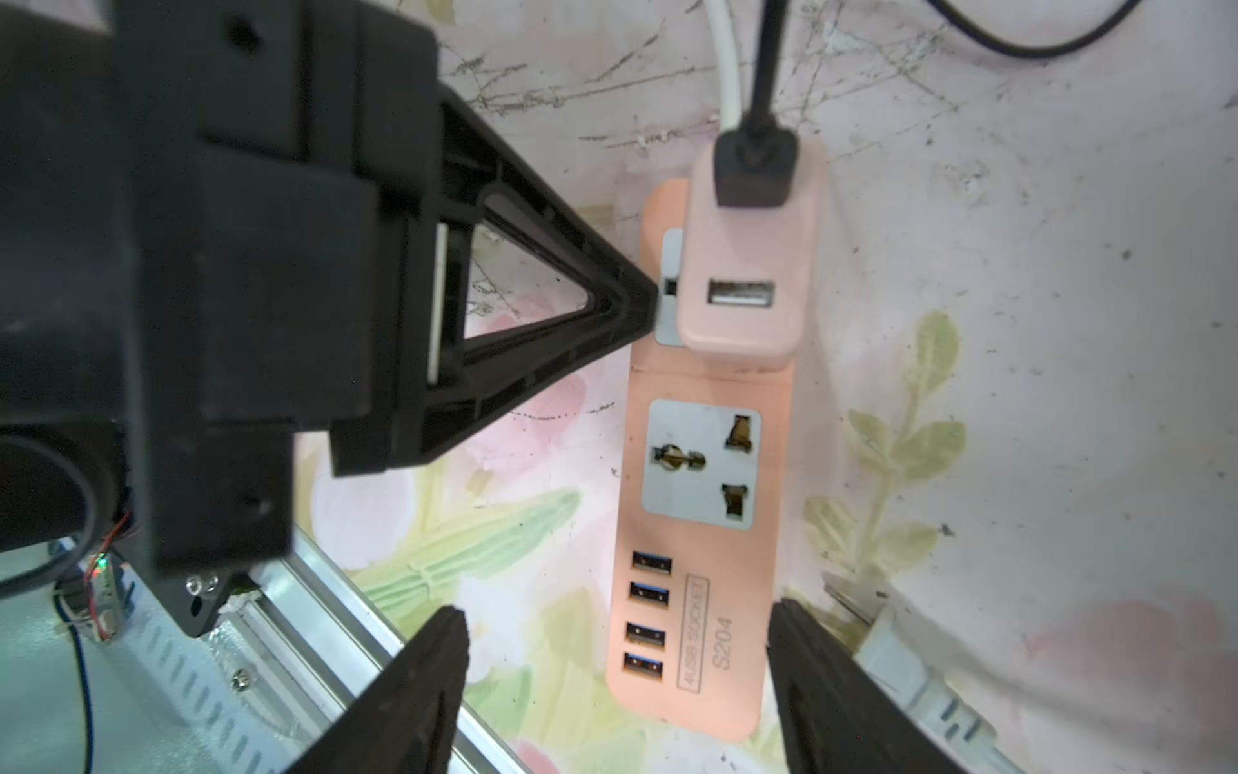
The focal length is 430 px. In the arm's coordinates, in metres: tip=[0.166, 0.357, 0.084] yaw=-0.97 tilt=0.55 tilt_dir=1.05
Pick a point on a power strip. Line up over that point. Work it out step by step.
Power strip: at (696, 603)
Spot straight below the gripper: (650, 553)
Gap right in the picture ≈ 0.015 m
Gap up in the picture ≈ -0.013 m
Picture right, in the arm's axes = (cos(yaw), sin(yaw)) = (cos(-0.97), sin(-0.97)) = (0.565, -0.825)
Picture up, in the arm's axes = (-sin(yaw), cos(yaw)) = (0.825, 0.565)
Move = gap right × picture right + gap up × picture up = 0.015 × (0.565, -0.825) + (-0.013) × (0.825, 0.565) = (-0.002, -0.020) m
Target = tip + move = (0.166, 0.357) + (-0.002, -0.020) = (0.164, 0.337) m
Distance to move = √((-0.002)² + (-0.020)²) = 0.02010 m
Lined up to begin with (within 0.02 m)? 0.02010 ≥ 0.02, so no
